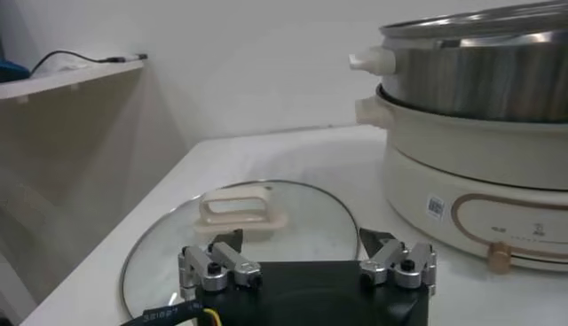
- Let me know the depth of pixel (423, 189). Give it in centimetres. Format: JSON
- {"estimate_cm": 30}
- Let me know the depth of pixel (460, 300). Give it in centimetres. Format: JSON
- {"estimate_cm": 25}
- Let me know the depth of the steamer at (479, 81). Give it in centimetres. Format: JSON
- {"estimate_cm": 22}
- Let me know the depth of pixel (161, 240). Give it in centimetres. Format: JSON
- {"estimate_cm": 38}
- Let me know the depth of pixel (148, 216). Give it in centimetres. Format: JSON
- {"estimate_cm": 44}
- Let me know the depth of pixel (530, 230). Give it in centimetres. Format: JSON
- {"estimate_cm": 24}
